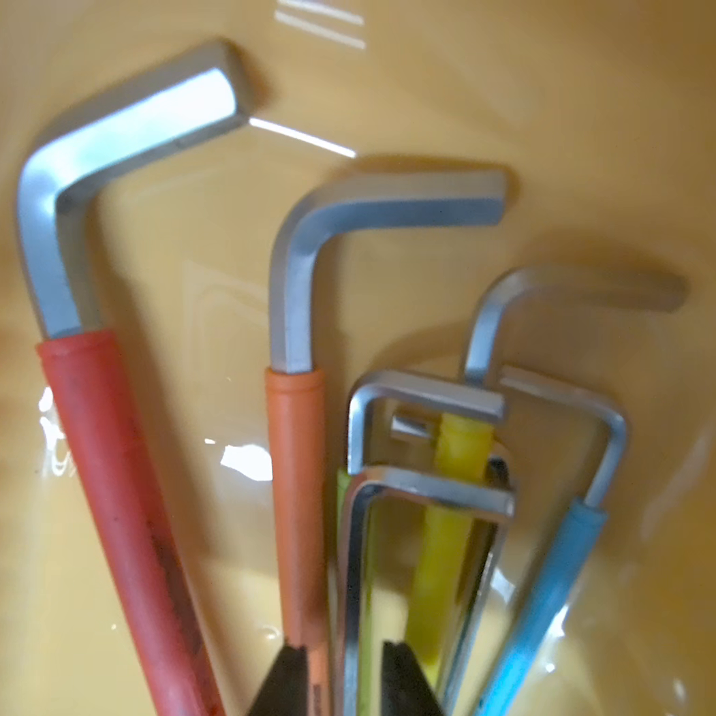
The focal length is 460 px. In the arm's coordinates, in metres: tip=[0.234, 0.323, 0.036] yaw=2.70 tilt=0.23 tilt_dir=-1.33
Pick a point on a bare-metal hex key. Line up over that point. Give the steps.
Bare-metal hex key: pixel (181, 103)
Going straight down, the gripper lands at: (354, 645)
Offset right in the picture ≈ -0.026 m
Offset up in the picture ≈ 0.096 m
Picture right, in the arm's axes = (cos(yaw), sin(yaw)) = (cos(2.70), sin(2.70)) = (-0.904, 0.427)
Picture up, in the arm's axes = (-sin(yaw), cos(yaw)) = (-0.427, -0.904)
Move = offset right × picture right + offset up × picture up = -0.026 × (-0.904, 0.427) + 0.096 × (-0.427, -0.904) = (-0.017, -0.098) m
Goal = tip + move = (0.234, 0.323) + (-0.017, -0.098) = (0.217, 0.225) m
Length of the move = √((-0.017)² + (-0.098)²) = 0.099 m
Lined up already (within 0.02 m)? 0.099 ≥ 0.02, so no
